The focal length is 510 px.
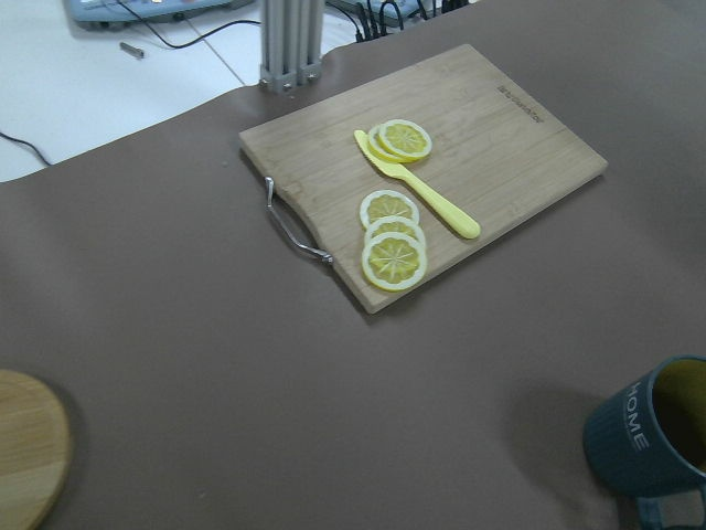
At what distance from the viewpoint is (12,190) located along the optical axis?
482 millimetres

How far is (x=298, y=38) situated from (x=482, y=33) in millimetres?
291

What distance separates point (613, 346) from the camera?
0.461m

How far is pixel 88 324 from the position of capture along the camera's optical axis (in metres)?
0.421

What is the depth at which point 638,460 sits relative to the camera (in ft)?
1.149

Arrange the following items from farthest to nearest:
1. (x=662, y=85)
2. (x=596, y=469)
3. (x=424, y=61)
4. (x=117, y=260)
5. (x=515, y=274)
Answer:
(x=662, y=85), (x=424, y=61), (x=515, y=274), (x=117, y=260), (x=596, y=469)

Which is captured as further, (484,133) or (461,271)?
(484,133)

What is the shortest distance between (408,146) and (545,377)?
260 millimetres

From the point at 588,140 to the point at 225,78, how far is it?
49.9 cm

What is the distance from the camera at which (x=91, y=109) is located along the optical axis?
688 millimetres

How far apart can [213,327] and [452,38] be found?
0.500 m

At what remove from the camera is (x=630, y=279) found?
1.647 feet

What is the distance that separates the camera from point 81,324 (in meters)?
0.421

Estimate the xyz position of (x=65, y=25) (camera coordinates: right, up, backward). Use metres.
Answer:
(-0.436, 0.367, -0.773)

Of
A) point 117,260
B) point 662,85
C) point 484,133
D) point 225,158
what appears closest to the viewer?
point 117,260

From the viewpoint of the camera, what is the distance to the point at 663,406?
1.321 ft

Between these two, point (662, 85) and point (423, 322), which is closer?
point (423, 322)

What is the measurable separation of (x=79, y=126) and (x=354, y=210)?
42.3cm

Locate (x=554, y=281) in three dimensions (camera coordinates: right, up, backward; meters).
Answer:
(0.192, -0.012, -0.492)

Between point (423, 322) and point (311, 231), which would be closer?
point (423, 322)

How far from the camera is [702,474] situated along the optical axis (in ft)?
1.031

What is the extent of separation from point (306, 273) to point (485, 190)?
20.4 centimetres

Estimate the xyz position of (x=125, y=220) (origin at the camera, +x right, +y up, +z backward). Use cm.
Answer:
(-21.3, 4.4, -47.8)
